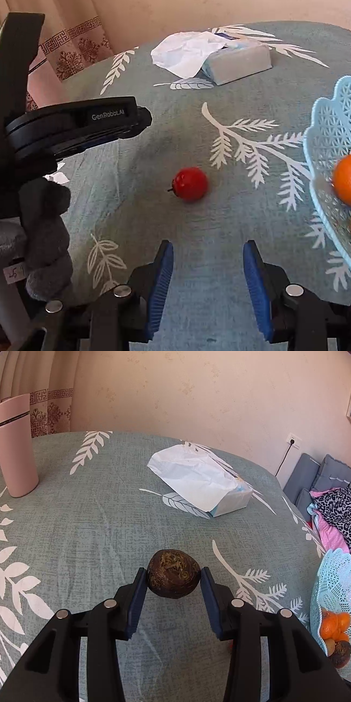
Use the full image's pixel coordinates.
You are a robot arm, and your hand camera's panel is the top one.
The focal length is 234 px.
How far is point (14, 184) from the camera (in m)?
0.094
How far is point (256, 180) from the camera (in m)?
0.187
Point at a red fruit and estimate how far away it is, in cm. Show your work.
Pixel: (190, 184)
Edge pixels: (175, 175), (206, 193)
Span in pixels = √((206 − 175)² + (193 − 175)²) = 36 px
Real span ≈ 2.8 cm
Distance from the camera = focal length × real span ÷ span in pixels = 234 × 2.8 ÷ 36 = 18.2 cm
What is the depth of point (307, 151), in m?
0.131
